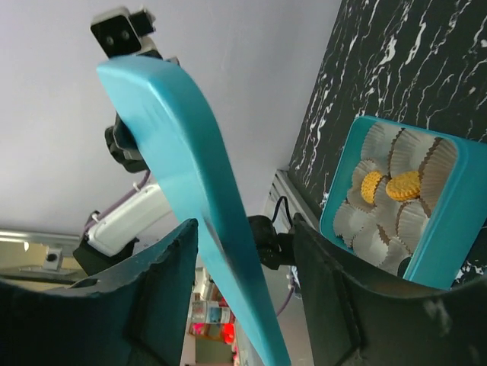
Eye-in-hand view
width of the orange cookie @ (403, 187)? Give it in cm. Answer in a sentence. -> The span of the orange cookie @ (403, 187) from edge to edge is 3.7cm.
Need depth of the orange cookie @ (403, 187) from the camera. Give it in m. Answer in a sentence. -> The orange cookie @ (403, 187) sits 0.342m from the camera.
